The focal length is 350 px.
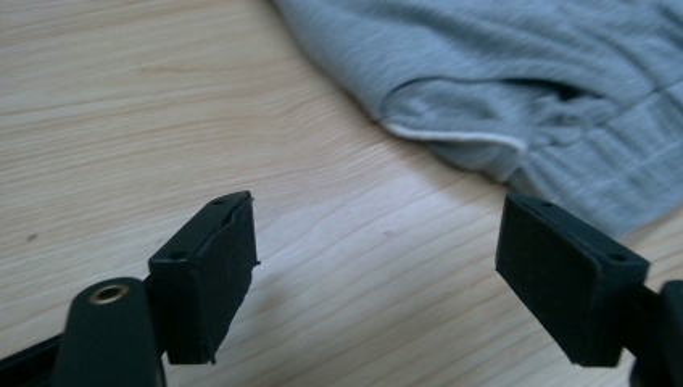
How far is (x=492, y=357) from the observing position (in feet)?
0.357

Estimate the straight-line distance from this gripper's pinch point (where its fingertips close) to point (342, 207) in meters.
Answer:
0.021

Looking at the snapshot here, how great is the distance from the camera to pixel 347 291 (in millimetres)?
116

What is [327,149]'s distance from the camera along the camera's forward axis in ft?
0.477

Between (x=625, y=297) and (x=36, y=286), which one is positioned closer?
(x=625, y=297)

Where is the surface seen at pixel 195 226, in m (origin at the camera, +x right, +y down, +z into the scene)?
(-0.031, 0.007, 0.075)

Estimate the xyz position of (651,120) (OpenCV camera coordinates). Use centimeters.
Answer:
(13.3, -3.2, 14.9)

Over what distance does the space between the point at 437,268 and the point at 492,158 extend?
48 millimetres

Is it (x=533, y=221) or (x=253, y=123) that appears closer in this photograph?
(x=533, y=221)

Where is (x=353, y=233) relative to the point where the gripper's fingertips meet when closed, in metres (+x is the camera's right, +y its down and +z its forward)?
(-0.005, 0.007, 0.014)

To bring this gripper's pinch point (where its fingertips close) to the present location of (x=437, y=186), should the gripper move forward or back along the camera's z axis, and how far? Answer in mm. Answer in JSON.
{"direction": "forward", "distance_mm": 26}

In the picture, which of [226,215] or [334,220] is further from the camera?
[334,220]

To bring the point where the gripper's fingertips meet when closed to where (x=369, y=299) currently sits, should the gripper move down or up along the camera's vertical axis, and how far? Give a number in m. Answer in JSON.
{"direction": "down", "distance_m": 0.027}

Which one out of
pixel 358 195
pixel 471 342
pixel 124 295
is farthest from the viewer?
pixel 358 195

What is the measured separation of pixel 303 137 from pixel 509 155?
81 millimetres

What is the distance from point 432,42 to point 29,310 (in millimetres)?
181

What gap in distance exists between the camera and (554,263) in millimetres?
75

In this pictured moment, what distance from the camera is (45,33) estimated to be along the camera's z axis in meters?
0.171

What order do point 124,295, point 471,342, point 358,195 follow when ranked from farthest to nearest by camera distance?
point 358,195 → point 471,342 → point 124,295

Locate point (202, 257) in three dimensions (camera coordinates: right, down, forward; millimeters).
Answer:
(-26, 12, 65)

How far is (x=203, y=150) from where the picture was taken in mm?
141

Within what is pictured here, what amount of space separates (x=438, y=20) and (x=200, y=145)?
0.122 meters

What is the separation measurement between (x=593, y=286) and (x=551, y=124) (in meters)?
0.104

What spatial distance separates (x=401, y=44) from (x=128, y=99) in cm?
12.2

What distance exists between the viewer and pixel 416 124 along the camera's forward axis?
141mm

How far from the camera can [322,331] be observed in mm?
110

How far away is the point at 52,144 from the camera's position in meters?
0.138
